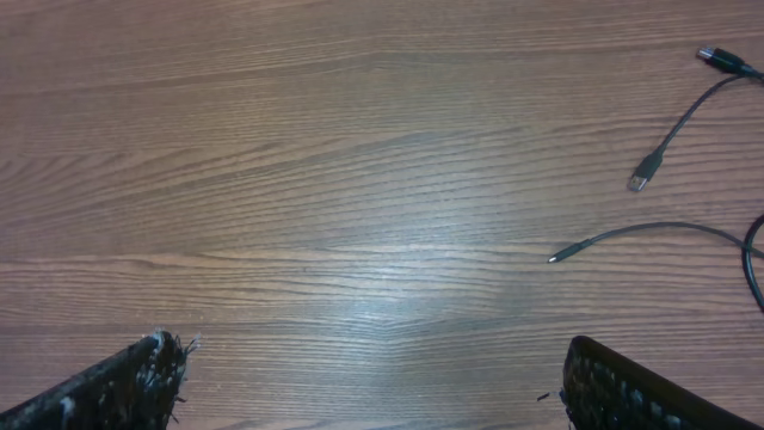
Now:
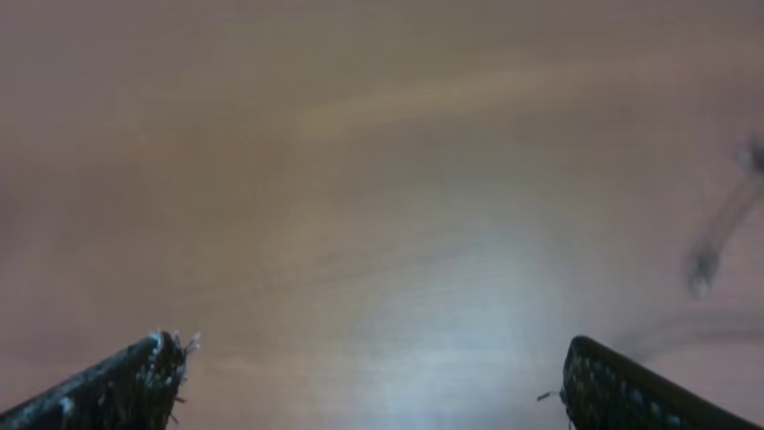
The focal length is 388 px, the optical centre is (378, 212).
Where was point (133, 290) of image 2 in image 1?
[39, 176]
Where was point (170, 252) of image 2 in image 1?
[81, 134]
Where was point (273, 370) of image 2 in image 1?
[210, 261]
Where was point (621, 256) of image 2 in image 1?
[572, 151]
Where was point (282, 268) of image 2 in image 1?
[216, 154]
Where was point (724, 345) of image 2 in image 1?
[649, 238]
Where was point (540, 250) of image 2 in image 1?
[493, 142]
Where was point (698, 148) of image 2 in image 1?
[666, 42]
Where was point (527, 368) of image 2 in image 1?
[469, 258]
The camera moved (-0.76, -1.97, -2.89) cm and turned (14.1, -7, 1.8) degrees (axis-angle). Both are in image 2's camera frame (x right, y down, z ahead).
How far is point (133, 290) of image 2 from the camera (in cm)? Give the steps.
Same point in image 1: (39, 176)
Lens distortion: small
Without the rotation = (39, 176) rotated by (-14.1, 7, -1.8) degrees = (113, 280)
Parallax in x = 113 − 133 = -20 px
Pixels from centre = 113 − 378 = -265 px
Depth = (focal length × move right − pixels from centre × move ahead) / parallax = (388 × (-0.76) − (-265) × (-2.89)) / (-20) = (-294.88 − 765.85) / (-20) = -1060.73 / (-20) = 53.0 cm
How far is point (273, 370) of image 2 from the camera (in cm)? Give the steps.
Same point in image 1: (210, 261)
Lens distortion: small
Without the rotation = (210, 261) rotated by (-14.1, 7, -1.8) degrees = (258, 363)
Parallax in x = 258 − 273 = -15 px
Pixels from centre = 258 − 378 = -120 px
Depth = (focal length × move right − pixels from centre × move ahead) / parallax = (388 × (-0.76) − (-120) × (-2.89)) / (-15) = (-294.88 − 346.8) / (-15) = -641.68 / (-15) = 42.8 cm
